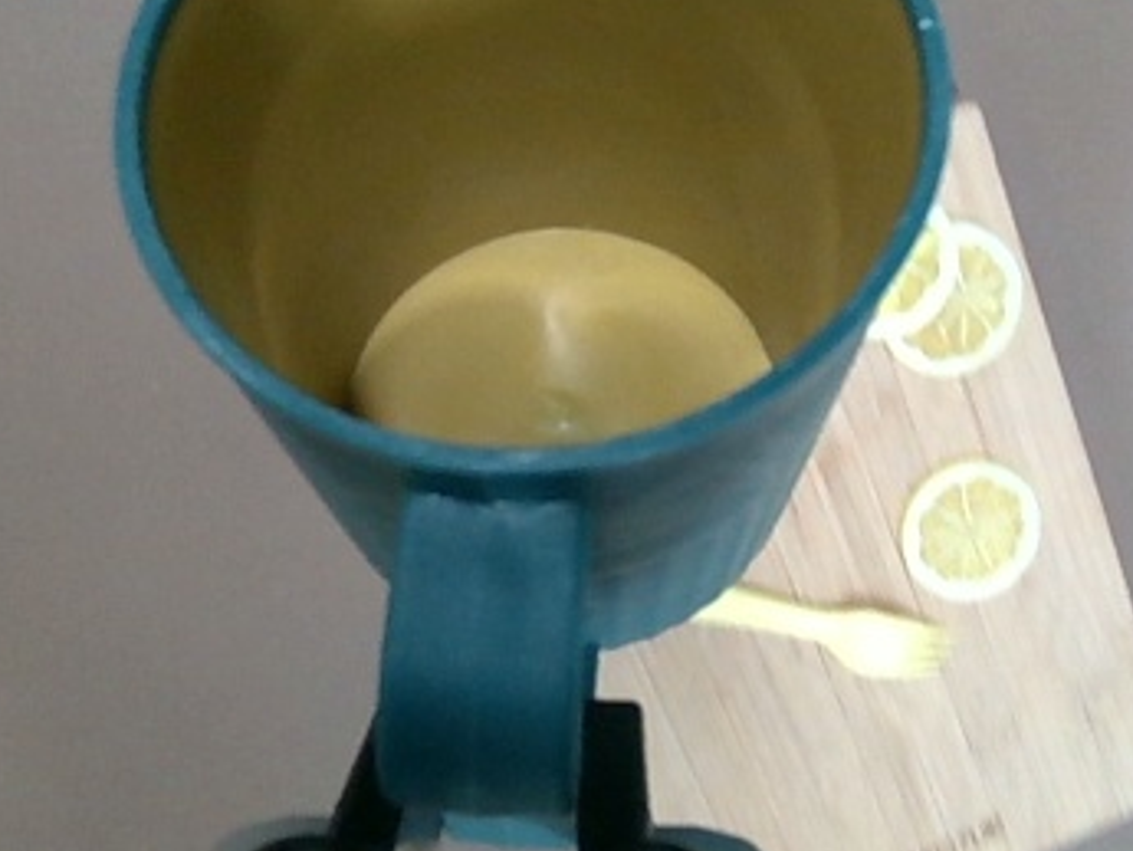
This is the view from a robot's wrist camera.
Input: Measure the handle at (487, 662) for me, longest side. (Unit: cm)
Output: 3 cm
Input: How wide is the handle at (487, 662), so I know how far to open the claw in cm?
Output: 2 cm
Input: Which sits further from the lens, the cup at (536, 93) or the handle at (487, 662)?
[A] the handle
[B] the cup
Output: [B]
